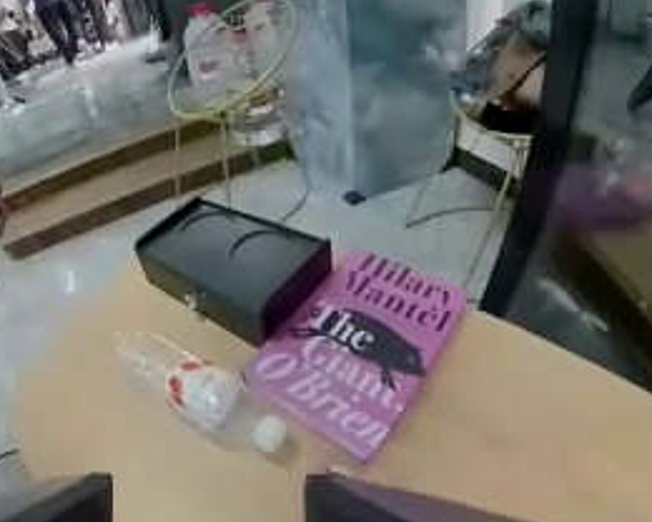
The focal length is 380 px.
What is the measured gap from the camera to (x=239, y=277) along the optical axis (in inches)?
17.94

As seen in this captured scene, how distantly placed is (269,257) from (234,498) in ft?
0.94

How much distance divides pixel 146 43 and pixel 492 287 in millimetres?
4879

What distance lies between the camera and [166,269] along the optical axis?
48.1 cm

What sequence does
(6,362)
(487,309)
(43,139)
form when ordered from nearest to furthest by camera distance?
(487,309) → (6,362) → (43,139)

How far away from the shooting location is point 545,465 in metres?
0.35

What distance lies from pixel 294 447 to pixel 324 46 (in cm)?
126.0

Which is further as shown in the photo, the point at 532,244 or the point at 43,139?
the point at 43,139

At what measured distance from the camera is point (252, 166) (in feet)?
5.88

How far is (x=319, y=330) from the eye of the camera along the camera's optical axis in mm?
442

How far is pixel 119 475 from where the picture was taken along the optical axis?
1.063 ft

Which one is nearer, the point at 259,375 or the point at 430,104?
the point at 259,375

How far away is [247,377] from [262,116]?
1516 mm

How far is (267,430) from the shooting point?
0.34 m

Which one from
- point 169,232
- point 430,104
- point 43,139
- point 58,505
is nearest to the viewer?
point 58,505

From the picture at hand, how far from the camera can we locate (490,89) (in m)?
0.99

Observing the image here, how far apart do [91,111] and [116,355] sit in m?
2.20

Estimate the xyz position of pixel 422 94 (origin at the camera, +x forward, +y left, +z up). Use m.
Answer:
(1.399, -0.371, 0.606)

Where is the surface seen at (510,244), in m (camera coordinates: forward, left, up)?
(0.585, -0.279, 0.027)

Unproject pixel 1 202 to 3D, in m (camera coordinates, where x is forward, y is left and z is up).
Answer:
(1.605, 1.761, 0.381)

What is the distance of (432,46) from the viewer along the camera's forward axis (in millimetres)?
1308

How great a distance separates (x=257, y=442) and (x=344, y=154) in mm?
1238

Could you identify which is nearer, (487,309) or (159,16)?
(487,309)
